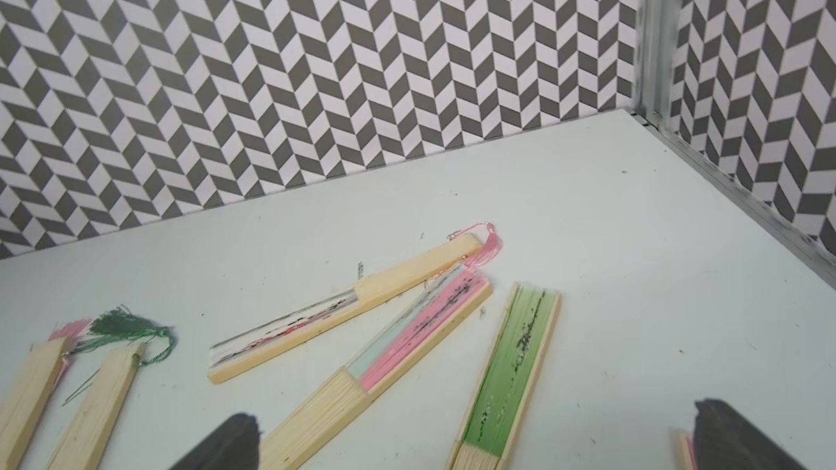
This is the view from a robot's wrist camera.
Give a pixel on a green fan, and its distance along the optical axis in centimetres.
<513, 365>, 26cm

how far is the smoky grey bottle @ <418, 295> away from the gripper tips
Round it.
Not in the image

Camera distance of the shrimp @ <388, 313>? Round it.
Shrimp not visible

